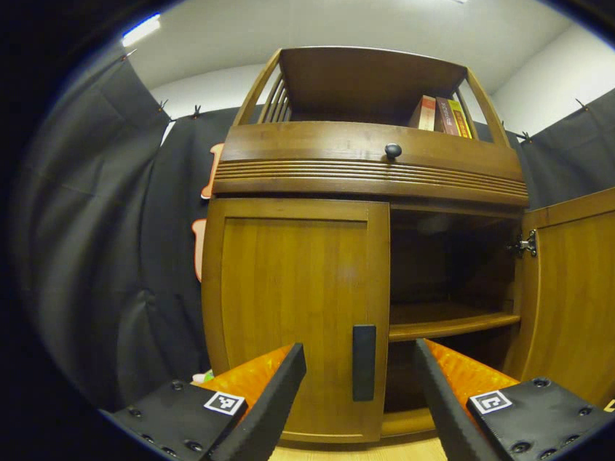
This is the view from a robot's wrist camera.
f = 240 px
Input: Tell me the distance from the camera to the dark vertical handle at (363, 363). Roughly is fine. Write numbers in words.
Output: twenty-six centimetres
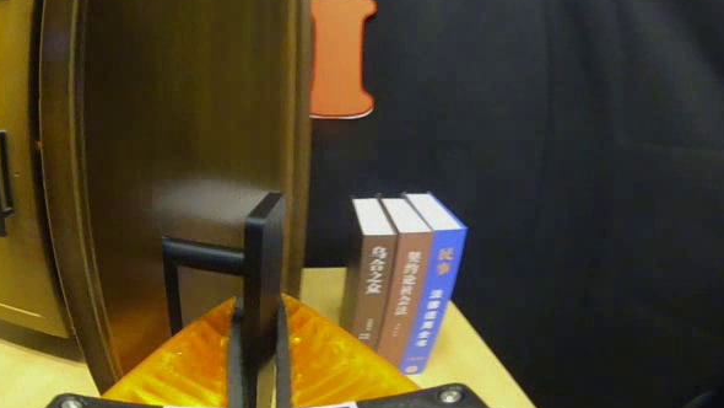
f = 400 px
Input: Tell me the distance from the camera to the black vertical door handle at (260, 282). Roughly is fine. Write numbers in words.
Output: twelve centimetres
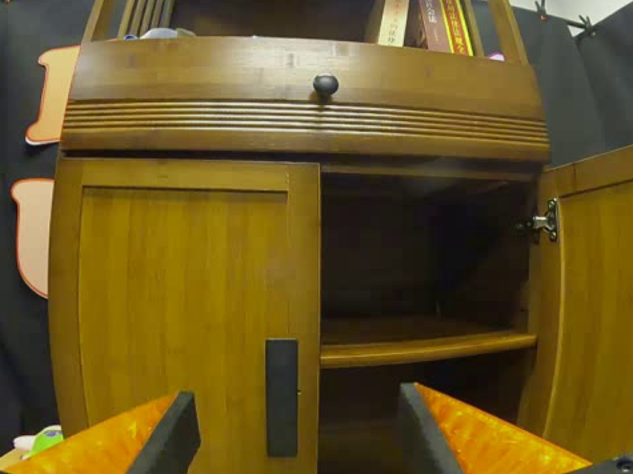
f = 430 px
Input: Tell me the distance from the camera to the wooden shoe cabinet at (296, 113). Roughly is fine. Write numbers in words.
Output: forty-two centimetres
